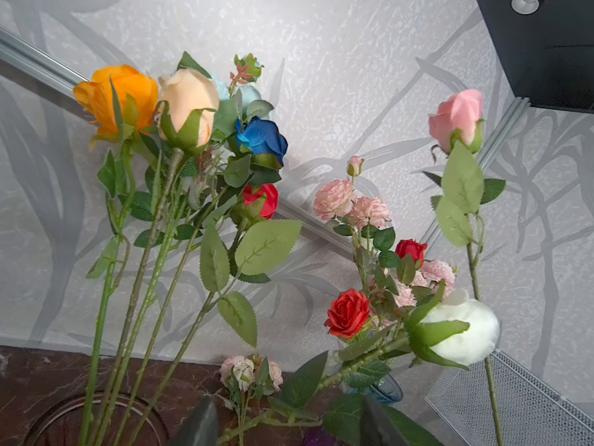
<question>If the image were mistakenly rotated 180 degrees, which side of centre would the white rose near (471, 345) land on, right or left?</question>
<answer>left</answer>
<question>Laying a cloth over one half of the frame, left or right, which half leaves the white rose near (471, 345) covered?</question>
<answer>right</answer>
